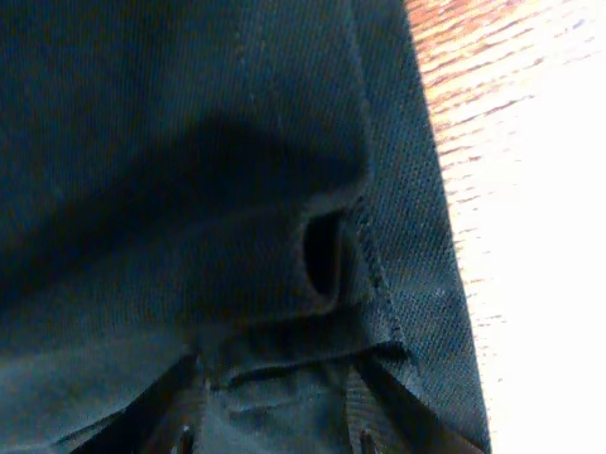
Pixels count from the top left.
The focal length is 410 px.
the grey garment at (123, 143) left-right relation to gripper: left
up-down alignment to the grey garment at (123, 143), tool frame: up: 5.0 cm
